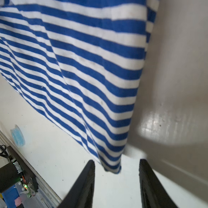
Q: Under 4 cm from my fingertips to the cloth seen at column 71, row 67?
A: nope
